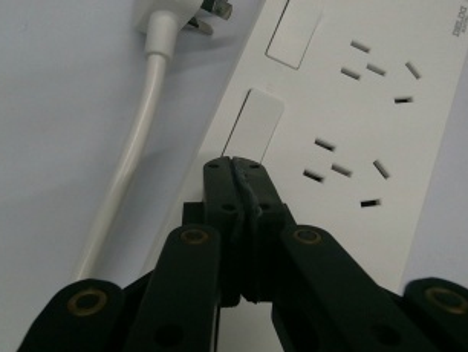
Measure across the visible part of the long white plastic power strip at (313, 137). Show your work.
True size ≈ 8.5 cm
Edge pixels: (217, 110), (431, 172)
Apparent size = √((431 − 217)² + (172 − 110)²) = 223 px
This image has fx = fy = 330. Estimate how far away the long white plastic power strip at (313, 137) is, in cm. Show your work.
Depth = focal length × true size ÷ apparent size = 330 × 8.5 ÷ 223 = 12.6 cm
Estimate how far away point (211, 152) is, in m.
0.116
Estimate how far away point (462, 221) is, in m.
0.149
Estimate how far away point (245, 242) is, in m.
0.080
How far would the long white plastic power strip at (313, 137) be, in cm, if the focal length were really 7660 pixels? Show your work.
Depth = focal length × true size ÷ apparent size = 7660 × 8.5 ÷ 223 = 292.0 cm
